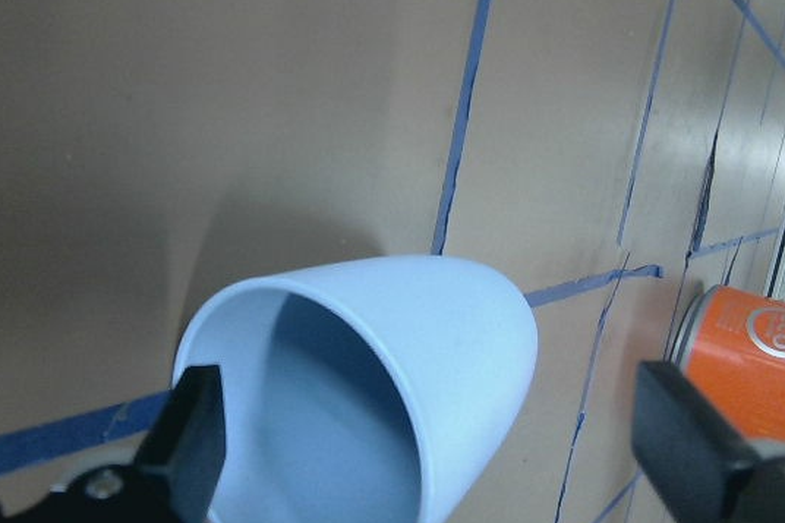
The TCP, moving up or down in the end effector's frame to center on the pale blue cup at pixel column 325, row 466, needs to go 0.04 meters down.
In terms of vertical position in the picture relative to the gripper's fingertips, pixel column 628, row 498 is further down.
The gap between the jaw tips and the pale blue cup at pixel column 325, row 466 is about 0.06 meters.
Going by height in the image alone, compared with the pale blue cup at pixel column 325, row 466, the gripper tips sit higher.
